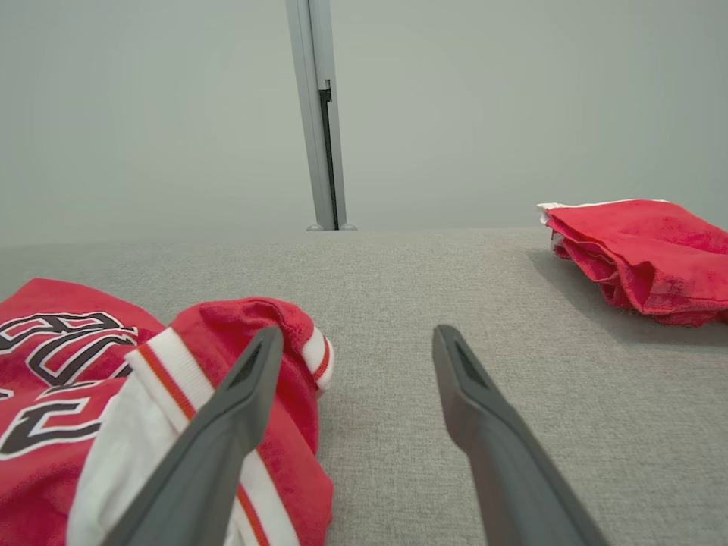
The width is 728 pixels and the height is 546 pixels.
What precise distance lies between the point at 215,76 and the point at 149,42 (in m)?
0.124

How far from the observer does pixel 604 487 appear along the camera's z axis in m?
0.165

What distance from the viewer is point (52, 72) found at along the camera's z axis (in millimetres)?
690

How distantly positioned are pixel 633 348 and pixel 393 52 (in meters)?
0.596

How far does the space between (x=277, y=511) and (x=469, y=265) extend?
0.270 m

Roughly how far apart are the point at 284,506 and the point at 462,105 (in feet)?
2.280

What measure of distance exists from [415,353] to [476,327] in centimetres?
5.3

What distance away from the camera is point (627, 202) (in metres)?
0.329

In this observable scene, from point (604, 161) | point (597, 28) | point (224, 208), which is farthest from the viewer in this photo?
point (224, 208)

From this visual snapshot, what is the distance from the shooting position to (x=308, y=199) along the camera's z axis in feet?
2.562

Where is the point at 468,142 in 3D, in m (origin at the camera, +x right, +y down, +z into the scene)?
(0.188, -0.236, 0.706)

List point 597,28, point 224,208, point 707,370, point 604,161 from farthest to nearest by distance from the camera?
point 224,208, point 604,161, point 597,28, point 707,370

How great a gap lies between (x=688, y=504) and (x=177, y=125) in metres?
0.852

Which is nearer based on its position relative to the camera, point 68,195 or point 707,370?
point 707,370

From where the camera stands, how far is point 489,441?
0.235 ft

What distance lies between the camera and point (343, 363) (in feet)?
0.767

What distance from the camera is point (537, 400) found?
207mm

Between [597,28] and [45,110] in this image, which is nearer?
[597,28]

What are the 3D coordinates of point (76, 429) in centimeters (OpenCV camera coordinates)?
(-9.6, 5.2, 11.6)

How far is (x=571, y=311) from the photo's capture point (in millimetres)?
277

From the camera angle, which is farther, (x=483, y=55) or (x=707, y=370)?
(x=483, y=55)

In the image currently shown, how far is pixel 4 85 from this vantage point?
0.705 meters

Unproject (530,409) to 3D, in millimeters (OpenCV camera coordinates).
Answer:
(91, 75, 201)
